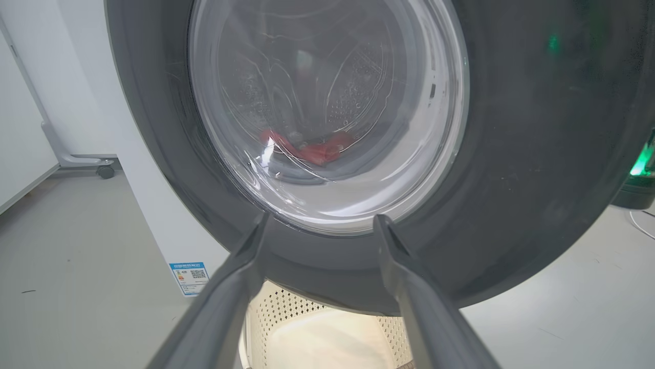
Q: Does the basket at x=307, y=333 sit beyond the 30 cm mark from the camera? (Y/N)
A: Y.
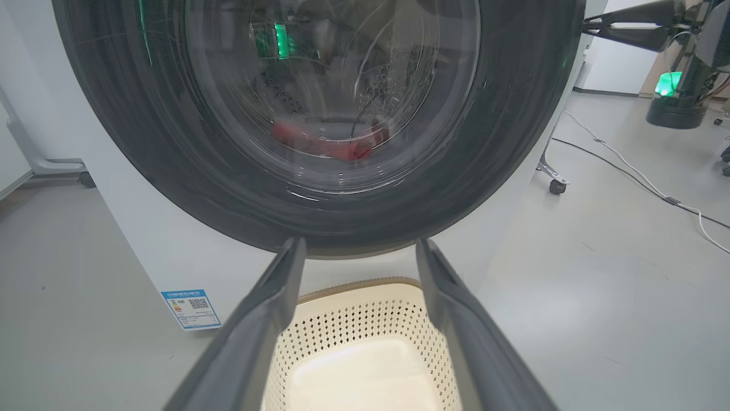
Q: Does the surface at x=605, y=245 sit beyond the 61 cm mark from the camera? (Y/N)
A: Y.
